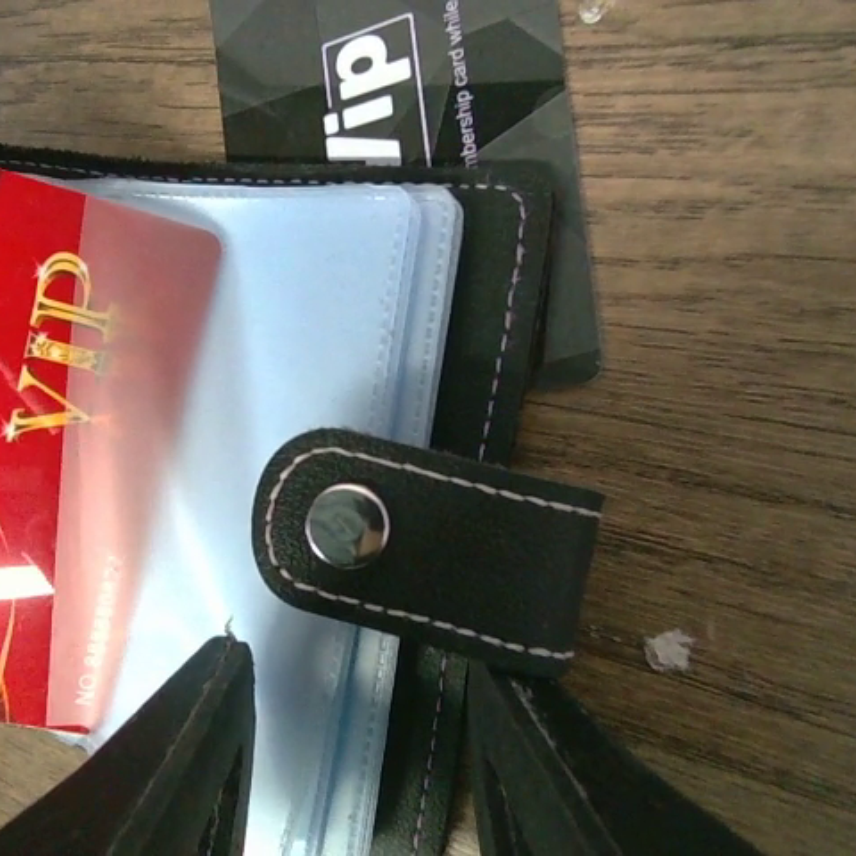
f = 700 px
Sliding the red VIP card at (56,304) straight sideways in the image until it meets the metal snap, which direction would it travel: left or right?

Right

If the gripper visits the red VIP card at (56,304) and then comes home, is the outward part of the trip rightward as seen from the wrist camera?

No

